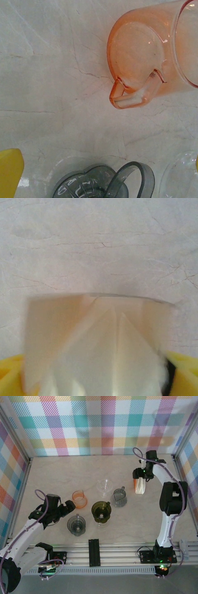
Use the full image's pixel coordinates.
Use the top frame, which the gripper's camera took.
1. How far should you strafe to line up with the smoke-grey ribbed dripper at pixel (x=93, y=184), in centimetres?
That's 1.6 centimetres to the left.
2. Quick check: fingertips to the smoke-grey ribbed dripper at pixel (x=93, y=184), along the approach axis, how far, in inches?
Something like 2.0 inches.
